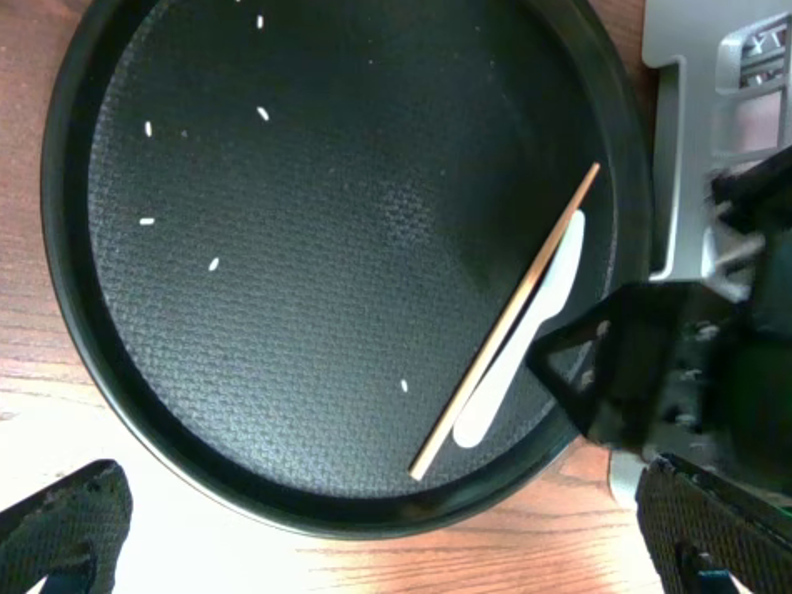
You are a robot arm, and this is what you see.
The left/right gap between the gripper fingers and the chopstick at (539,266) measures 10.0 centimeters to the right.
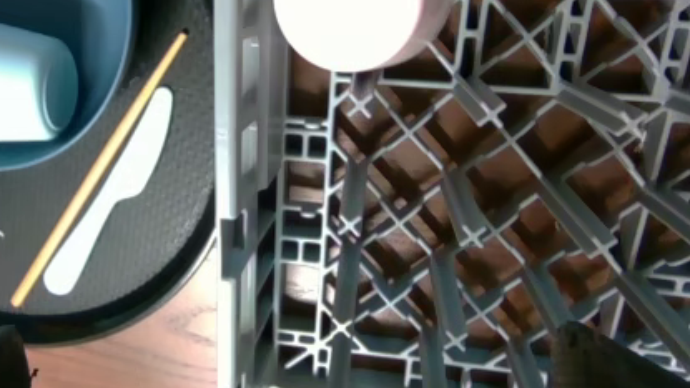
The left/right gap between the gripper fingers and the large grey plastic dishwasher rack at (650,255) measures 20.2 centimeters to the right.
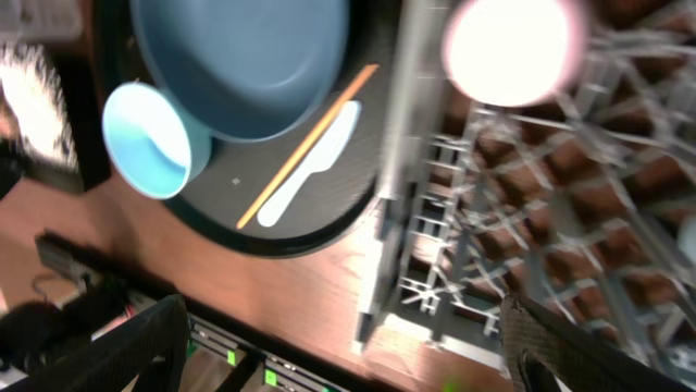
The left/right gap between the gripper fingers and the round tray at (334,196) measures 1.2 centimeters to the left.
